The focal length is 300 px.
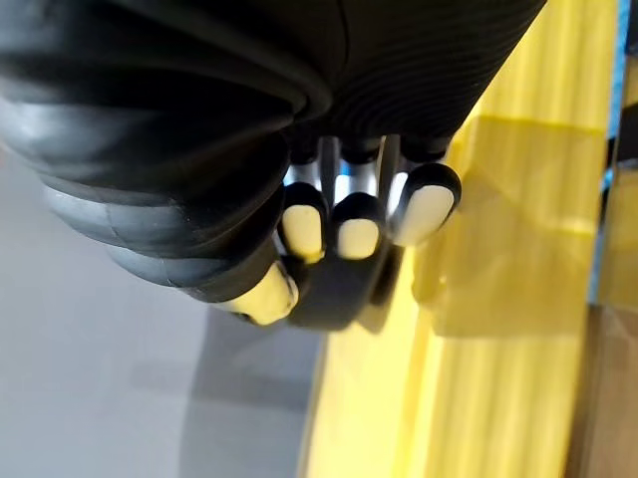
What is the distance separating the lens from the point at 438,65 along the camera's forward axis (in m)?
0.063

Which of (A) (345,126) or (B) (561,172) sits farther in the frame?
(B) (561,172)

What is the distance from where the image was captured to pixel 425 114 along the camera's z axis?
0.260 ft

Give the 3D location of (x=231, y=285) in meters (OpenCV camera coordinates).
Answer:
(-0.020, 0.008, 0.077)

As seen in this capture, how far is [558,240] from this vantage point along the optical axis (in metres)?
0.153

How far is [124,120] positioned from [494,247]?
0.529 feet

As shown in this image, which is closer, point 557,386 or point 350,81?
point 350,81

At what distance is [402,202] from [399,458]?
0.135 metres

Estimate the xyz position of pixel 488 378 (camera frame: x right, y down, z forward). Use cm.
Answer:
(8.8, 6.2, 15.3)

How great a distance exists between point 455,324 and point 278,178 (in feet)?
0.416

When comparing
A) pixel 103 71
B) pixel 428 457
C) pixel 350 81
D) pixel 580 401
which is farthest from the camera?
pixel 580 401

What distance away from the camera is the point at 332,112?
8.0 cm

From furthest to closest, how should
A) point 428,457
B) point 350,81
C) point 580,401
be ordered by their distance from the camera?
point 580,401, point 428,457, point 350,81

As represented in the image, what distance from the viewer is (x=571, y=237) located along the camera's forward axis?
0.152 metres

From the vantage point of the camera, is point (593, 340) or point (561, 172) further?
point (593, 340)

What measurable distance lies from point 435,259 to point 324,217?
0.246 ft

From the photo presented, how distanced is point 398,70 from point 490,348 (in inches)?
5.60

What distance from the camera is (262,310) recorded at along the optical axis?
102 millimetres

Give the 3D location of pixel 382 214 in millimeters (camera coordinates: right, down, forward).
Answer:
(26, -14, 113)

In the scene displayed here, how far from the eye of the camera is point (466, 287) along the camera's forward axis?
5.99 inches

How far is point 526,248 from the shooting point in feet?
0.501

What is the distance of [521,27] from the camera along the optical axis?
0.058m

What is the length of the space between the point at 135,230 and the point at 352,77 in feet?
0.174
